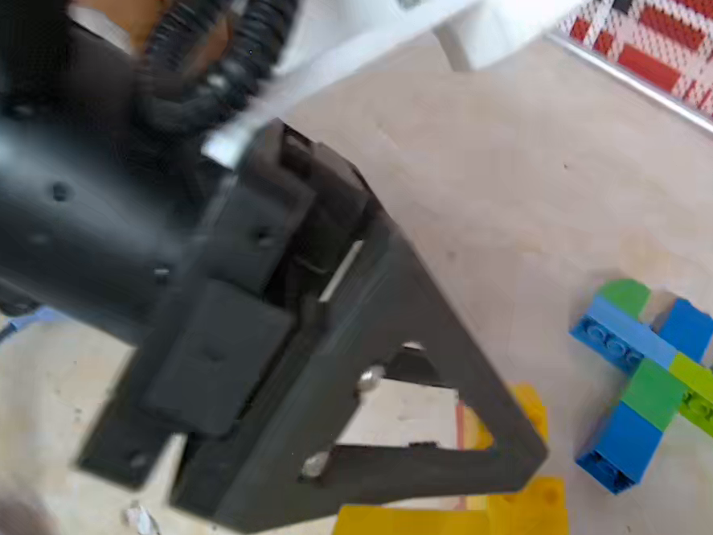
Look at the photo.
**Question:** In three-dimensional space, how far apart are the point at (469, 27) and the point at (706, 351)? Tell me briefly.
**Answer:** Estimated: 338 millimetres.

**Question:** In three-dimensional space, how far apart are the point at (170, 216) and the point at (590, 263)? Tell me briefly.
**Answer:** Estimated: 395 millimetres.

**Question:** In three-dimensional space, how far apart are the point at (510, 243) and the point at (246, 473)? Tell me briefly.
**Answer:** Estimated: 368 millimetres.

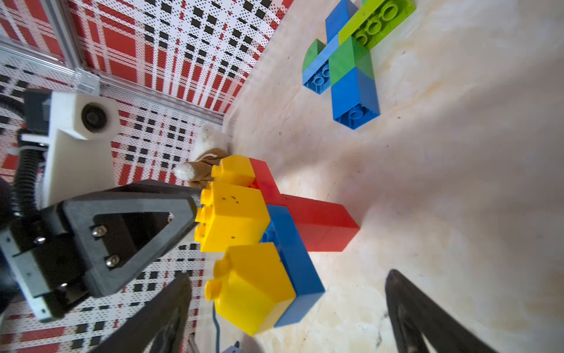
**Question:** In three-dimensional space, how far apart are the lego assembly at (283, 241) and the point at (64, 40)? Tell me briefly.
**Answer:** Estimated: 821 millimetres.

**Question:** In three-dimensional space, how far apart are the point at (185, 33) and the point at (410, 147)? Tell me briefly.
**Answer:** Estimated: 651 millimetres.

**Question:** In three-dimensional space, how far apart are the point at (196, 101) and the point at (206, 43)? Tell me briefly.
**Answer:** Estimated: 262 millimetres.

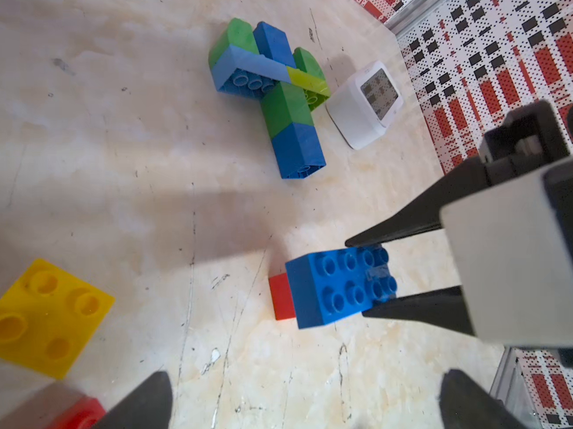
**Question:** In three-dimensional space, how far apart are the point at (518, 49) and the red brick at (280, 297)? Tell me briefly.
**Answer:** Estimated: 692 millimetres.

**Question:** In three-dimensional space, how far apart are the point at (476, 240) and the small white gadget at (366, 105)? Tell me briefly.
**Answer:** Estimated: 323 millimetres.

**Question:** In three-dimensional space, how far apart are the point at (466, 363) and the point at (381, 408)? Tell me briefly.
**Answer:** Estimated: 247 millimetres.

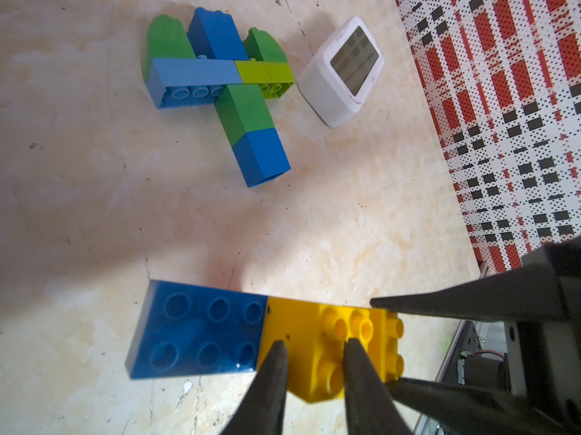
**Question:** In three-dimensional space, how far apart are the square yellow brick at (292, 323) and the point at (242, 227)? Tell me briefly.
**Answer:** Estimated: 136 millimetres.

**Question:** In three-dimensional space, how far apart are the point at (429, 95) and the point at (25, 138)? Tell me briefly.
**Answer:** Estimated: 681 millimetres.

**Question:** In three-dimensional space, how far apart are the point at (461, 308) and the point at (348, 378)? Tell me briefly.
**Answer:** Estimated: 66 millimetres.

